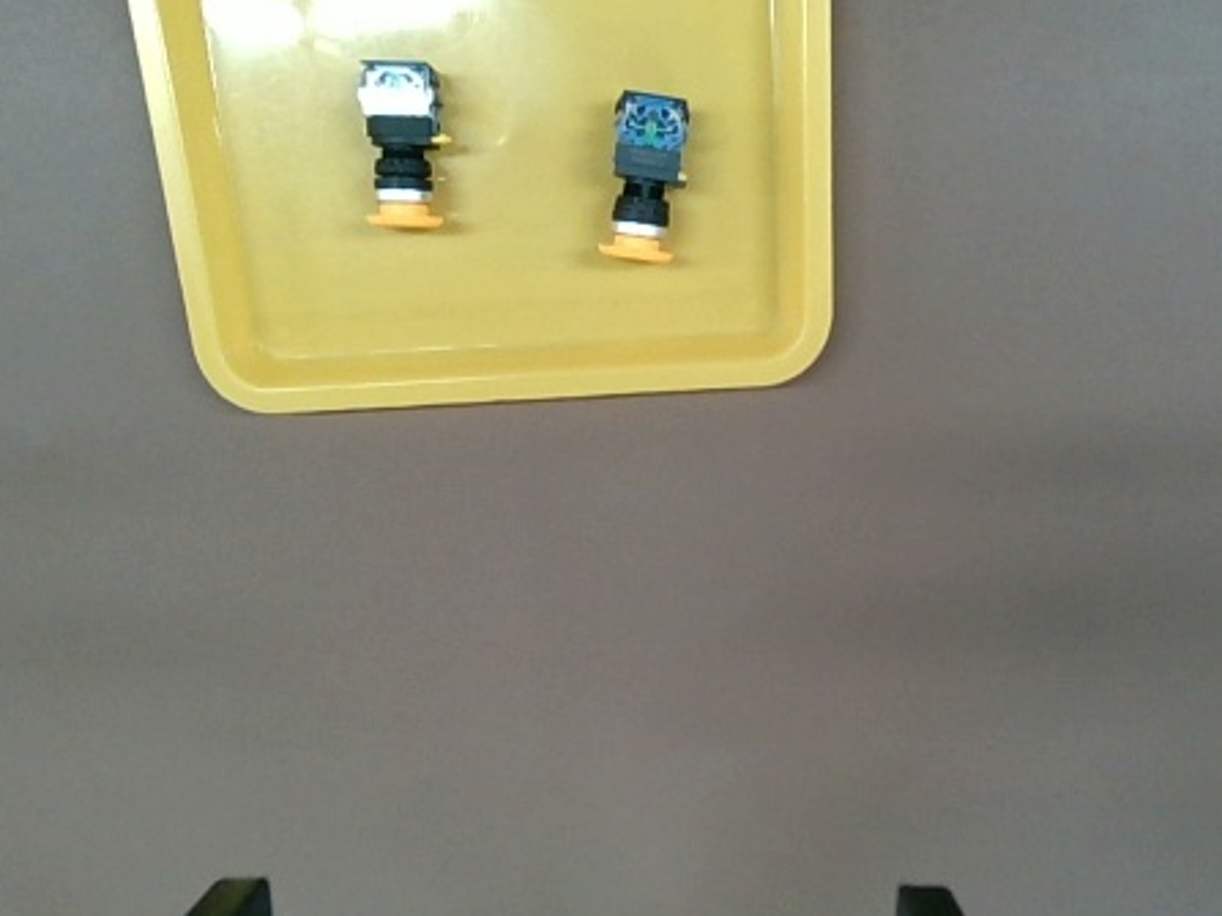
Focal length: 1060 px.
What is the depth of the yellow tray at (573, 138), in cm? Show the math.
Real span ≈ 33.6 cm
Edges: (157, 138), (829, 138)
Span in the image = 829 − 157 = 672 px
Distance = focal length × real span ÷ span in the image = 1060 × 33.6 ÷ 672 = 53.0 cm
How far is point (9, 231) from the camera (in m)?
0.560
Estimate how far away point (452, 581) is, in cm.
62.0
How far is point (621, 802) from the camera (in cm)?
66.4
